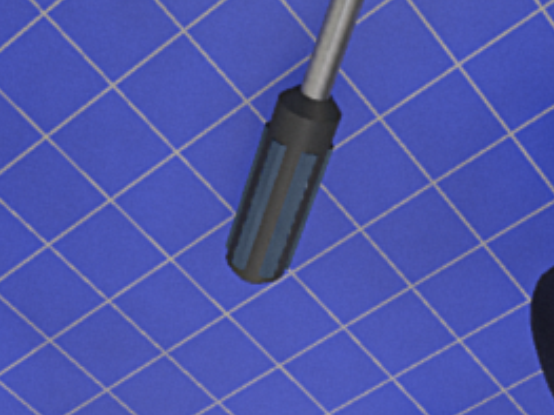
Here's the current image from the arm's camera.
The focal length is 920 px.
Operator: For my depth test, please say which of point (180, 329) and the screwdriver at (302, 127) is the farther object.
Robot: point (180, 329)
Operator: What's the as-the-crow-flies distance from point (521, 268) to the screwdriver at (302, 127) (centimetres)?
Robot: 6.6 cm
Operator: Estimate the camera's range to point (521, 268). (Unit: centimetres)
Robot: 20.6 cm
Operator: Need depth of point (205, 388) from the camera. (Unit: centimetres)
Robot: 23.0 cm
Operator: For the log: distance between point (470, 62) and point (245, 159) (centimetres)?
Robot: 5.1 cm
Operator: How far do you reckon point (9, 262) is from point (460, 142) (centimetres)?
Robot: 10.5 cm
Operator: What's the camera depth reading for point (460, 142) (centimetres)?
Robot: 19.0 cm
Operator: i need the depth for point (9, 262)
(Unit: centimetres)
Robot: 21.4 cm
